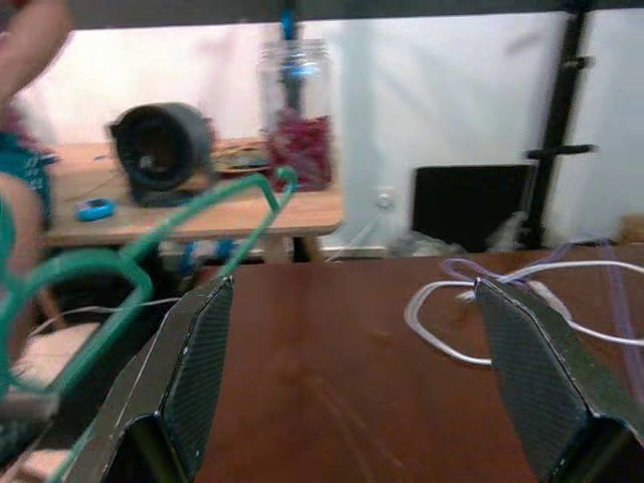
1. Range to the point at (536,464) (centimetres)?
Close to 7.7 centimetres.
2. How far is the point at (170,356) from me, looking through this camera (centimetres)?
That's 7.4 centimetres.
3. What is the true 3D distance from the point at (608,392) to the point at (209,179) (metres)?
Around 0.766 metres, point to point.
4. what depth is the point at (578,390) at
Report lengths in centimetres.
6.8 centimetres or so.
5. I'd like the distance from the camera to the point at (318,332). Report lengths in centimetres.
I'd estimate 37.6 centimetres.
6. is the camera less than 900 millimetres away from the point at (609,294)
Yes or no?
Yes
